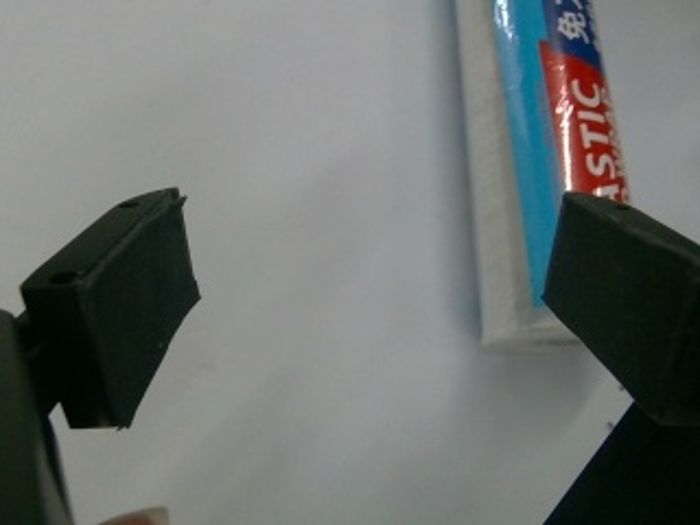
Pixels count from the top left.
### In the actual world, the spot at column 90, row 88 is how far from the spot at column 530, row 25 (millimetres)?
Roughly 193 mm in a straight line.

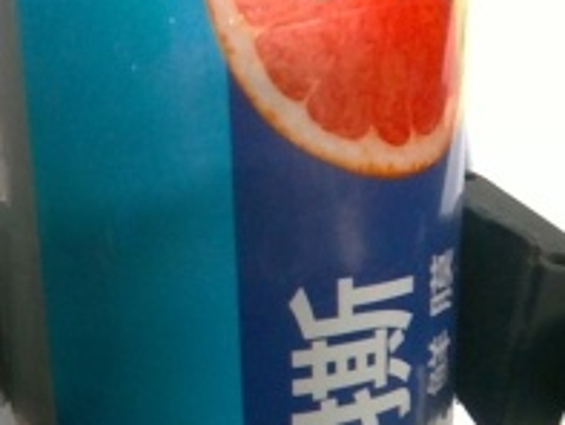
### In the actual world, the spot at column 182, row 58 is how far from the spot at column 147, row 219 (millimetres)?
Roughly 17 mm in a straight line.

